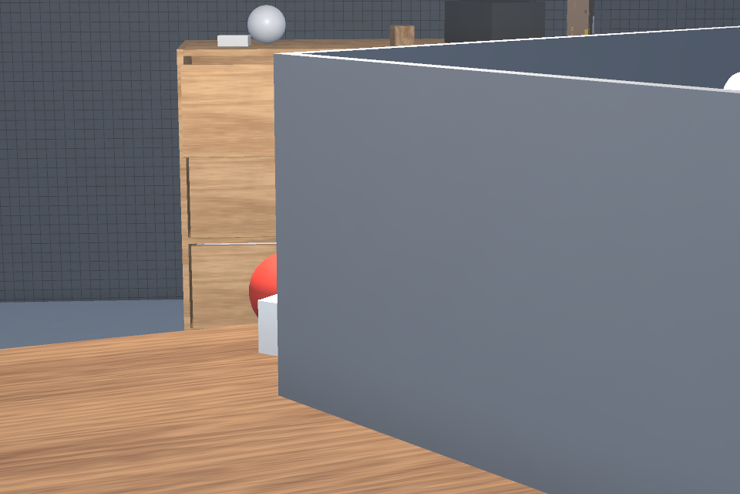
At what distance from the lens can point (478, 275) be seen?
0.813 meters

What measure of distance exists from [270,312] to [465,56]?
8.89 inches

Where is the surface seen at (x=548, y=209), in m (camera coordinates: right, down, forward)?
(0.092, -0.019, 0.768)

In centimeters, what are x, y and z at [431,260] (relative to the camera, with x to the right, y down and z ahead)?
(3.4, 0.8, 84.1)

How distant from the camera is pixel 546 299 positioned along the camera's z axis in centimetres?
77.7

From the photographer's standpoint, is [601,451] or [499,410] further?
[499,410]

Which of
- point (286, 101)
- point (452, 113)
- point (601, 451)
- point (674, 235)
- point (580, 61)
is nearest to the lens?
point (674, 235)

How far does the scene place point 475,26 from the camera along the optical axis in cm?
256.4

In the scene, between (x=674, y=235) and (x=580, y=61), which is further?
(x=580, y=61)

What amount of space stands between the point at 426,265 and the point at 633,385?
0.155m

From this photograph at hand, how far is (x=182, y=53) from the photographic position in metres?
2.479

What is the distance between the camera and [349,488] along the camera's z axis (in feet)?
2.632

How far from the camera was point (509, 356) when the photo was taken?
31.63 inches

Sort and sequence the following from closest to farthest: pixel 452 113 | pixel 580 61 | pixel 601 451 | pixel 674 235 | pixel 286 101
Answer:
pixel 674 235 < pixel 601 451 < pixel 452 113 < pixel 286 101 < pixel 580 61

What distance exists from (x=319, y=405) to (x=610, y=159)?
291 mm

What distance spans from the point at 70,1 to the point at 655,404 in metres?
3.504

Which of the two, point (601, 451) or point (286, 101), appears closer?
point (601, 451)

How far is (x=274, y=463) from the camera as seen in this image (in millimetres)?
842

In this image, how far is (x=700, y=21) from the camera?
163.14 inches

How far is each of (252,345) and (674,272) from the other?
44.9cm

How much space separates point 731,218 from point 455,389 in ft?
0.709

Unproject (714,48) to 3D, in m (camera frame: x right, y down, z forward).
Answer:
(0.275, -0.159, 1.198)

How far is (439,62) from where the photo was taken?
100.4 centimetres
